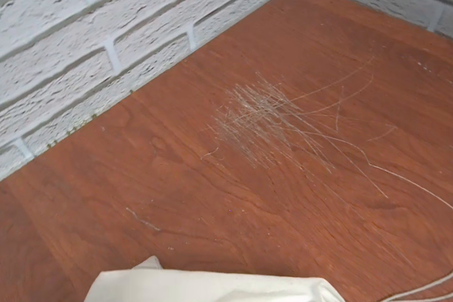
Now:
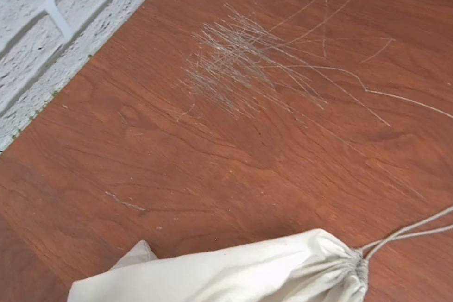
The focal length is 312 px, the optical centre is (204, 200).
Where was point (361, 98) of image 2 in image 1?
[364, 170]
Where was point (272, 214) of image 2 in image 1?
[275, 254]
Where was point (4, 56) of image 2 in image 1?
[60, 76]
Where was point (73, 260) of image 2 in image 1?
[85, 263]
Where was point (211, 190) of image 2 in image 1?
[223, 223]
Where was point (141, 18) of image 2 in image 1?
[182, 69]
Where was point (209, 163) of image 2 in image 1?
[224, 200]
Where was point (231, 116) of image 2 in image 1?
[249, 163]
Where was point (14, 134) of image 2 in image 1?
[50, 143]
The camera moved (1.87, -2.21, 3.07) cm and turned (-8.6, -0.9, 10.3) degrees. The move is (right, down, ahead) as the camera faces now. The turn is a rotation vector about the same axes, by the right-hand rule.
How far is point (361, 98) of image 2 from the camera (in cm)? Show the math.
Match in image 1: (364, 170)
Lens distortion: small, but non-square pixels can throw off triangulation
Depth ~ 31.2 cm
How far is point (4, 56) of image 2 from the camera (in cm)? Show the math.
Match in image 1: (60, 76)
Lens distortion: small, but non-square pixels can throw off triangulation
Depth ~ 36.7 cm
